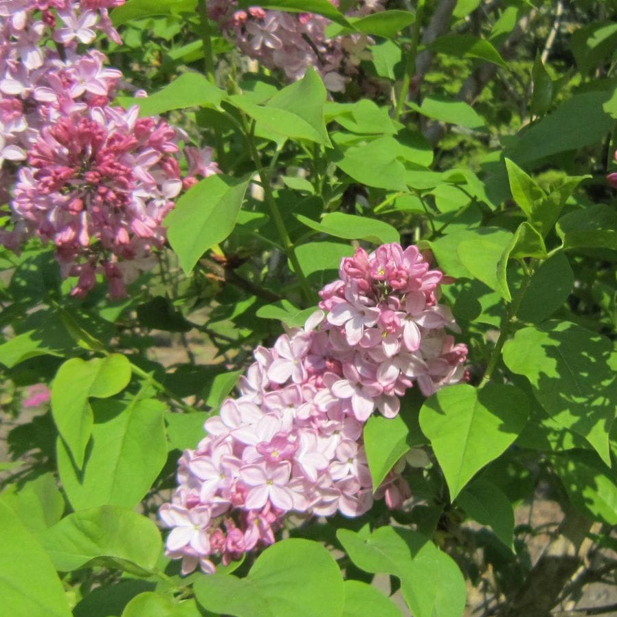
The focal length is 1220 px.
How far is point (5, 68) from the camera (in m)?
0.620
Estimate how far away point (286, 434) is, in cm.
53.8
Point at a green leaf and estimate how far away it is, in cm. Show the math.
Pixel: (571, 376)
Endpoints: (527, 327), (609, 464)
Size in pixels = √((609 − 527)² + (464 − 327)²) = 160 px
Real size ≈ 6.8 cm
Distance = focal length × real size ÷ size in pixels = 1220 × 6.8 ÷ 160 = 51.9 cm
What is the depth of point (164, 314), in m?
0.712
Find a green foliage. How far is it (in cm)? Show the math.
Pixel: (471, 428)
Endpoints: (436, 459), (517, 388)
Size in pixels = √((517 − 436)² + (459 − 388)²) = 108 px
Real size ≈ 4.5 cm
Distance = focal length × real size ÷ size in pixels = 1220 × 4.5 ÷ 108 = 50.8 cm
